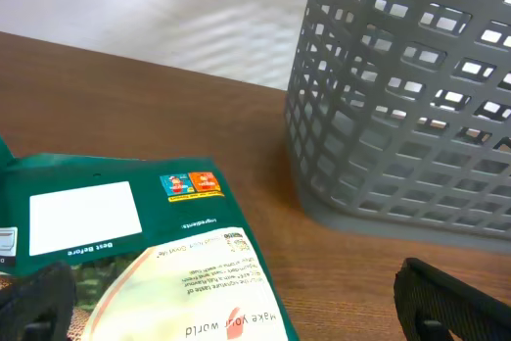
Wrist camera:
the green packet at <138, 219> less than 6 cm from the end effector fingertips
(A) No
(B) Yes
A
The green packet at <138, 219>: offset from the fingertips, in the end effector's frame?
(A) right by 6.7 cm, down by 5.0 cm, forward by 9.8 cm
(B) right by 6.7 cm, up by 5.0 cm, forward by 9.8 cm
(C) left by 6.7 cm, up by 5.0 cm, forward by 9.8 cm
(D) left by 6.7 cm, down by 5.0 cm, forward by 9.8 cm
D
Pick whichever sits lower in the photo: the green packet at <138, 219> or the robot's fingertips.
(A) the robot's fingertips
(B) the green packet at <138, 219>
A
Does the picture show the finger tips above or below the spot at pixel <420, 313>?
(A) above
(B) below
A
